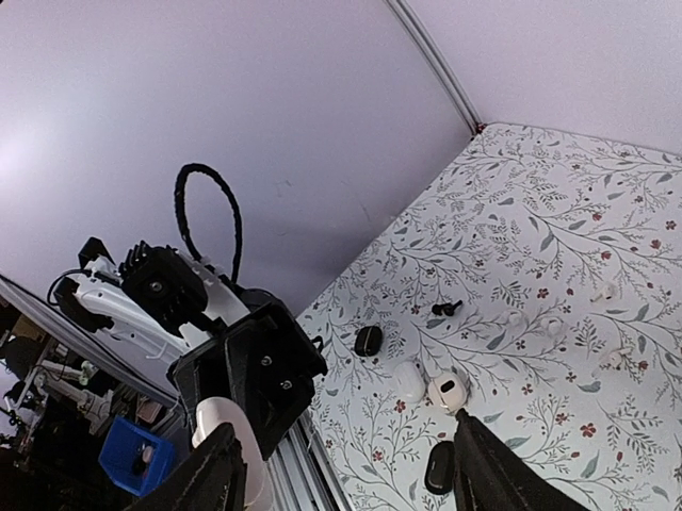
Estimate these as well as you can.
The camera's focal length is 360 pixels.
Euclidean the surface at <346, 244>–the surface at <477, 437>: 76.7 cm
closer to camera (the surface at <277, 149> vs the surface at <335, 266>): the surface at <277, 149>
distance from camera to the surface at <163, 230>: 67.1 cm
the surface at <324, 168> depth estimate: 75.9 cm
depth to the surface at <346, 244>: 84.3 cm
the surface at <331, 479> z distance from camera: 45.3 cm
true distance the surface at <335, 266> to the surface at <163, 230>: 39.5 cm
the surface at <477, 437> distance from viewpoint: 7.9 cm
